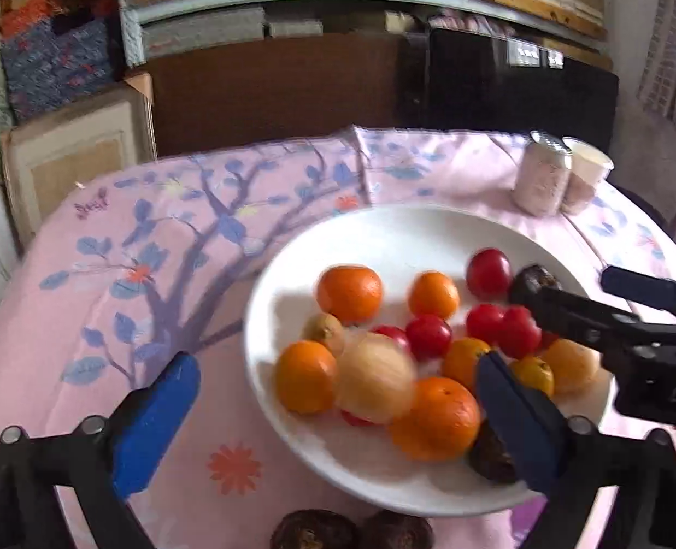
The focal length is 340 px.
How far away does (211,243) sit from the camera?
1.010 ft

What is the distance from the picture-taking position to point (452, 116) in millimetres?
948

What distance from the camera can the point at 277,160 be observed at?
424mm

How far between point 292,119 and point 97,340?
3.005 ft

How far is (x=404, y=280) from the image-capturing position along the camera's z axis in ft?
0.881

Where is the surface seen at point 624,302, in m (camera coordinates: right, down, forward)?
(0.289, 0.032, 0.247)

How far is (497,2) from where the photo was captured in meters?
0.753

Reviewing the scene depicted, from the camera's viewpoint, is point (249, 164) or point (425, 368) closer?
point (425, 368)

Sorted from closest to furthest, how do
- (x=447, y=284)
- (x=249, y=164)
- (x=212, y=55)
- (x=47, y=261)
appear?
1. (x=447, y=284)
2. (x=47, y=261)
3. (x=249, y=164)
4. (x=212, y=55)

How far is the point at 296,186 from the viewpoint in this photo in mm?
386

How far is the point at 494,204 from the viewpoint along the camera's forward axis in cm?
36.9

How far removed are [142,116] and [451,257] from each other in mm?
965

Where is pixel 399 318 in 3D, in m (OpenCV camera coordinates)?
(0.045, 0.032, 0.242)

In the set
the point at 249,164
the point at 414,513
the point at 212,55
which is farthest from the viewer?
the point at 212,55

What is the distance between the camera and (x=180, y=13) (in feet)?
2.283

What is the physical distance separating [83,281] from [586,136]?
5.265ft

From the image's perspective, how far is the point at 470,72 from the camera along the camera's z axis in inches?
33.80

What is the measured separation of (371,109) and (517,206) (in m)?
0.765

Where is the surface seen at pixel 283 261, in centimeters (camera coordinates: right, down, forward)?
(-4.0, -1.0, 24.6)

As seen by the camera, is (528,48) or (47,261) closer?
(47,261)

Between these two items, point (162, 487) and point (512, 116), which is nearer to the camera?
point (162, 487)

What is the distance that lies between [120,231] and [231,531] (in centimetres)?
33.0

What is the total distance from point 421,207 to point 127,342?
0.277 meters
